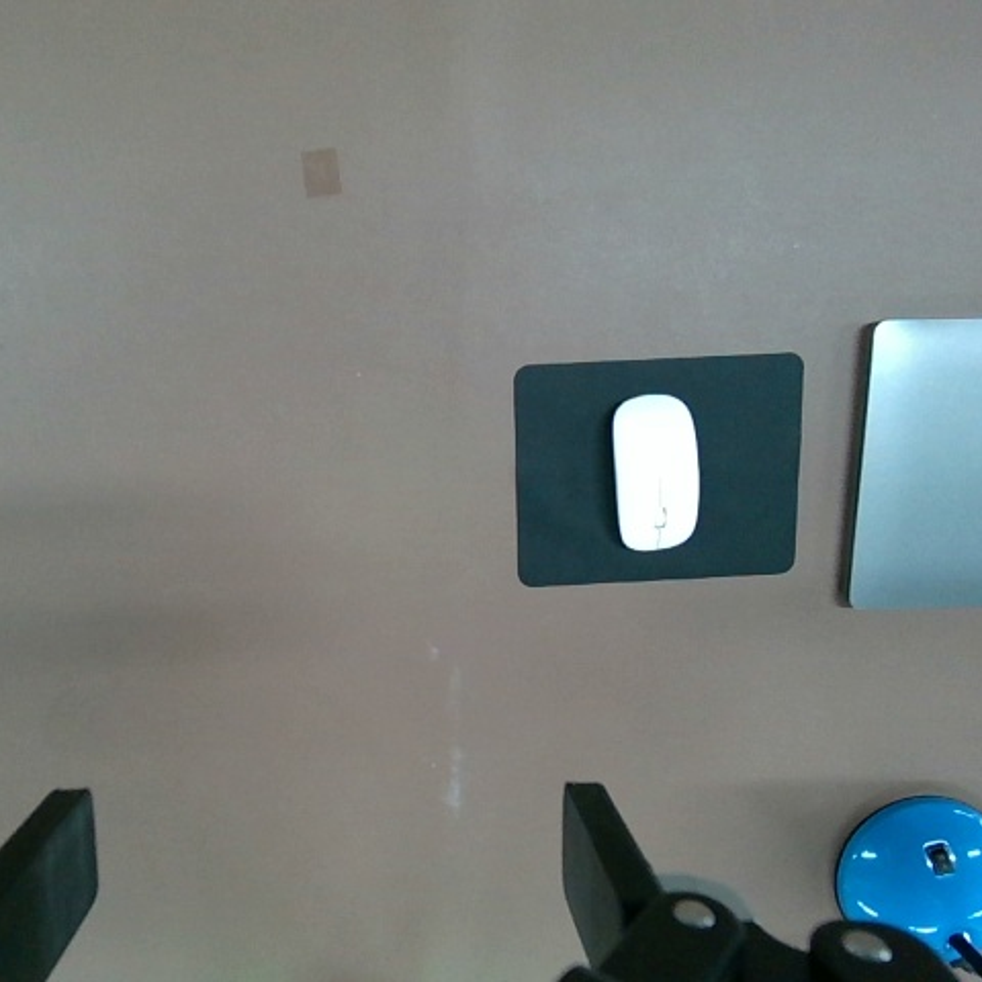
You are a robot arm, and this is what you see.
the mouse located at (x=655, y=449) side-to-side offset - 20cm right
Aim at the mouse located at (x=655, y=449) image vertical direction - Up
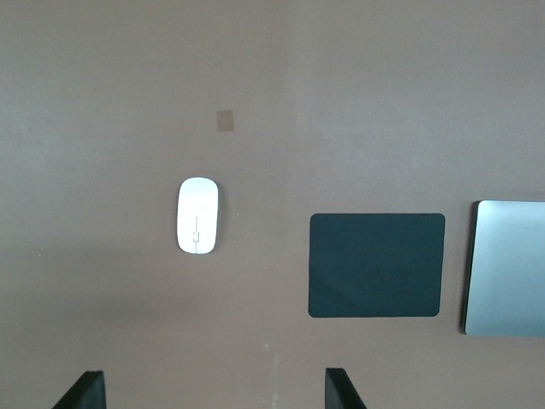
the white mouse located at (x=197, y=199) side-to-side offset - 5cm left
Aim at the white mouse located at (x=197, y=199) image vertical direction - Up
